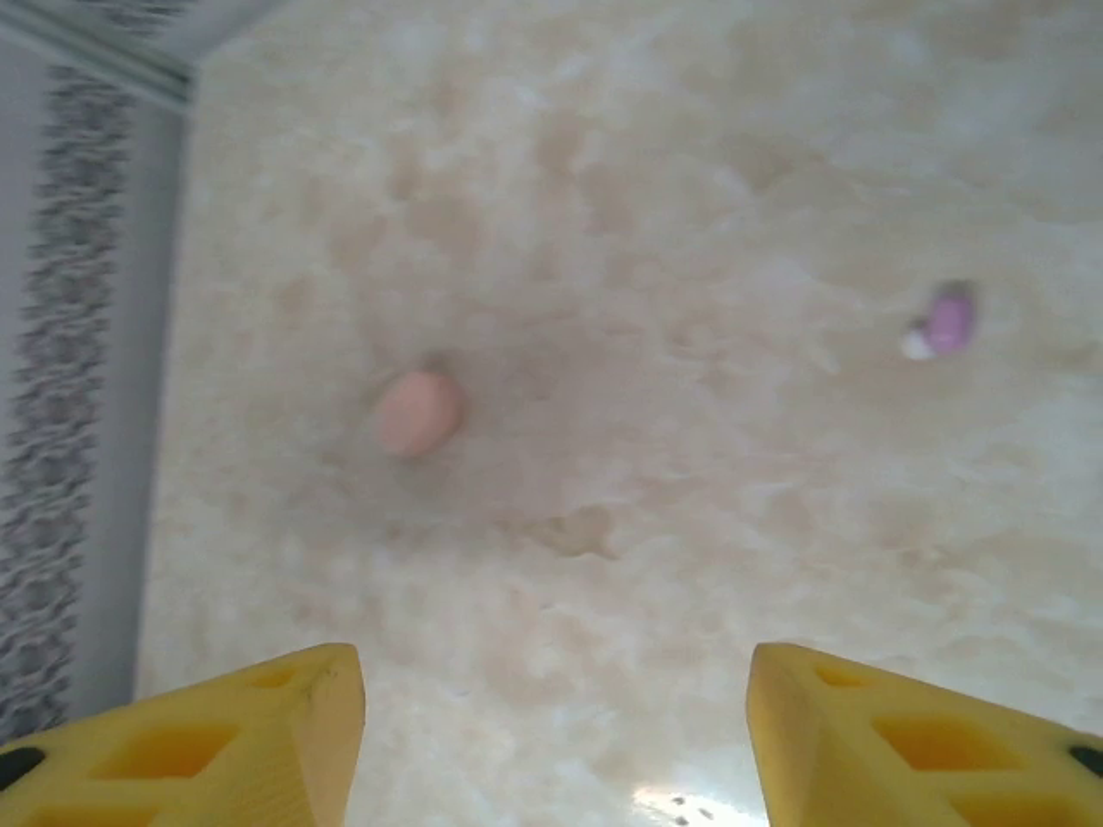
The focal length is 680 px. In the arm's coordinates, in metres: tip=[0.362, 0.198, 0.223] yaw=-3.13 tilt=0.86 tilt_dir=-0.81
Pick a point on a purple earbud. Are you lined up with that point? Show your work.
Purple earbud: pixel (947, 319)
Where the gripper would land, going straight down: (896, 571)
Gap right in the image ≈ 0.025 m
Gap up in the image ≈ 0.095 m
Image right, in the arm's axes = (cos(yaw), sin(yaw)) = (cos(-3.13), sin(-3.13)) = (-1.000, -0.012)
Image up, in the arm's axes = (-sin(yaw), cos(yaw)) = (0.012, -1.000)
Move = gap right * image right + gap up * image up = 0.025 * (-1.000, -0.012) + 0.095 * (0.012, -1.000) = (-0.024, -0.095) m
New position = tip + move = (0.362, 0.198) + (-0.024, -0.095) = (0.338, 0.103) m
Length of the move = sqrt((-0.024)^2 + (-0.095)^2) = 0.098 m
Lined up (within 0.02 m)? 0.098 >= 0.02, so no
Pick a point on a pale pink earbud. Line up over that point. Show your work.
Pale pink earbud: pixel (421, 410)
Where the gripper would land, going straight down: (896, 571)
Gap right in the image ≈ -0.243 m
Gap up in the image ≈ 0.084 m
Image right, in the arm's axes = (cos(yaw), sin(yaw)) = (cos(-3.13), sin(-3.13)) = (-1.000, -0.012)
Image up, in the arm's axes = (-sin(yaw), cos(yaw)) = (0.012, -1.000)
Move = gap right * image right + gap up * image up = -0.243 * (-1.000, -0.012) + 0.084 * (0.012, -1.000) = (0.244, -0.081) m
New position = tip + move = (0.362, 0.198) + (0.244, -0.081) = (0.606, 0.117) m
Length of the move = sqrt(0.244^2 + (-0.081)^2) = 0.257 m
Lined up to begin with (within 0.02 m)? 0.257 >= 0.02, so no
